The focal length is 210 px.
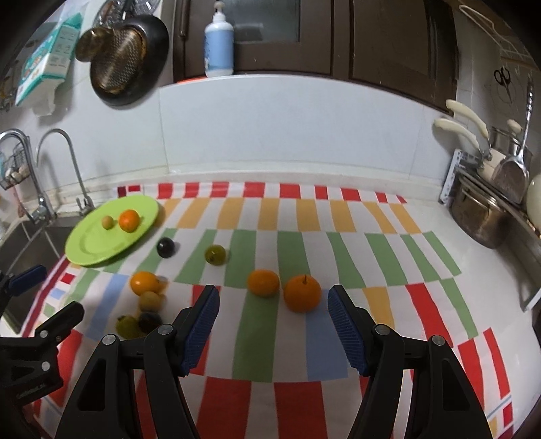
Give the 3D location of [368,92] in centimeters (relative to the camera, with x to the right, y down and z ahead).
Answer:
(19.3, -28.5, 32.2)

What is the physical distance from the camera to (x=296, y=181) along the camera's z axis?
433mm

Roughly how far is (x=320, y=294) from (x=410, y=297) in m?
0.13

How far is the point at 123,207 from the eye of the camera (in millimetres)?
365

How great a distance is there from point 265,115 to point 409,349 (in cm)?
41.6

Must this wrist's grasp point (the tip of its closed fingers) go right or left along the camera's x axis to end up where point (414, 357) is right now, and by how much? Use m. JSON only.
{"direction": "right", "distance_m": 0.054}

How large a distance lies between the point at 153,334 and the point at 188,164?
0.43 metres

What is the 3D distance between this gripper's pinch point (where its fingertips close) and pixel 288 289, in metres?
0.08

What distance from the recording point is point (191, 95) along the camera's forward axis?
1.072 feet

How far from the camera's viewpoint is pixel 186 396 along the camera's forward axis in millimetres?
131

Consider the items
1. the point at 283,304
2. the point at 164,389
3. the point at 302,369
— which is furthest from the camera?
the point at 283,304

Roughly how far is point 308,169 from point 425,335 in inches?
14.75

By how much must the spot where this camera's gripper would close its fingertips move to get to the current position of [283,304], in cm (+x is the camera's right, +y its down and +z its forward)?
(0.9, 4.3, 9.2)

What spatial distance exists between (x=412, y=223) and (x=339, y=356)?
1.033ft

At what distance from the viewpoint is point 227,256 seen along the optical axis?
0.28 meters

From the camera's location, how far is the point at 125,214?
297mm

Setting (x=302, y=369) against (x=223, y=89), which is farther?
(x=223, y=89)

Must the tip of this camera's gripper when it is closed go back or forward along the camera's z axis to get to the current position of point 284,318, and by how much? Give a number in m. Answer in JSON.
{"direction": "forward", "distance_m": 0.077}

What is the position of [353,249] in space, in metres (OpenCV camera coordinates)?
(0.121, 0.025, 0.298)

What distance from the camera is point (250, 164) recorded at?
1.395 feet

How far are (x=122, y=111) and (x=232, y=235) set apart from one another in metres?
0.40

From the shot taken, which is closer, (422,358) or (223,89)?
(422,358)

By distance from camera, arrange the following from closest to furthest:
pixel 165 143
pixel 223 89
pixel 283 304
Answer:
pixel 283 304 < pixel 223 89 < pixel 165 143

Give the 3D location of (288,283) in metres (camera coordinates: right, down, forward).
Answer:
(0.015, 0.053, 0.213)

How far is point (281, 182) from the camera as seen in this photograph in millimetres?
435

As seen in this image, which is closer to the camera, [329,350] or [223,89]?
[329,350]

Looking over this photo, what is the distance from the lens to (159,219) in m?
0.35
